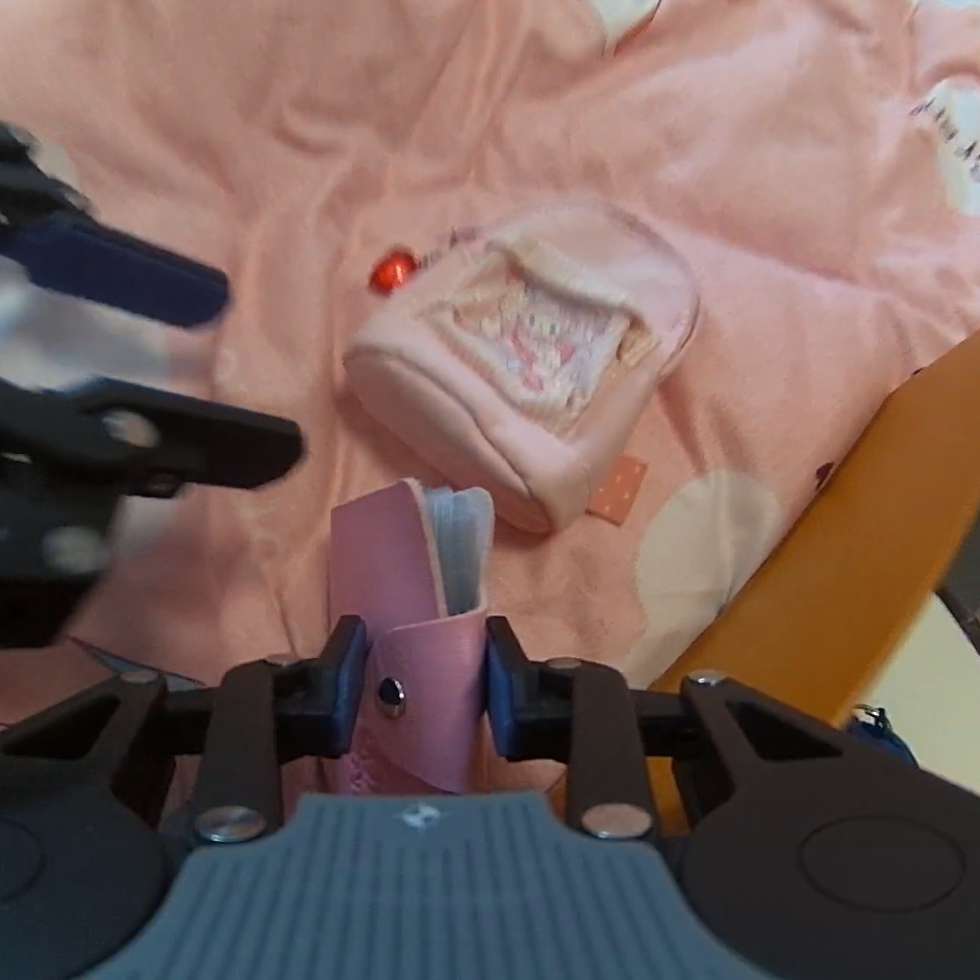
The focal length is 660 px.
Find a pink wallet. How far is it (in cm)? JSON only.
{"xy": [516, 362], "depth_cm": 20.0}
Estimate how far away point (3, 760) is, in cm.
5.8
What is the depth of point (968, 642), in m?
0.180
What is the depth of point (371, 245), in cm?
25.1
